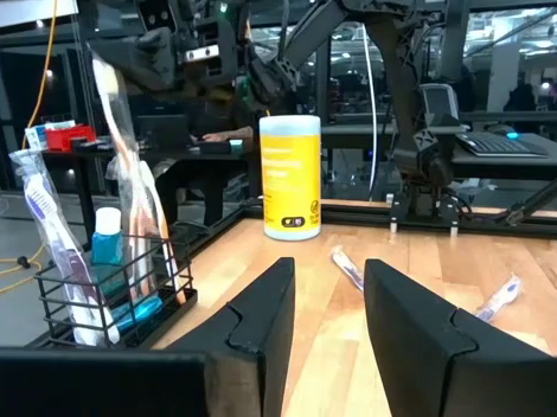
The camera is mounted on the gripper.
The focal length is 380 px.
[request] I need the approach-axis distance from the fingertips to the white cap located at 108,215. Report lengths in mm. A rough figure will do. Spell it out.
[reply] two hundred sixty-two millimetres
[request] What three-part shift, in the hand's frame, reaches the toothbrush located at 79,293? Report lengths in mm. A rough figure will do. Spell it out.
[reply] two hundred six millimetres left, then one hundred thirty-eight millimetres down, then two hundred four millimetres forward
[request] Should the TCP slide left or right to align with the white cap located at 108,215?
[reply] left
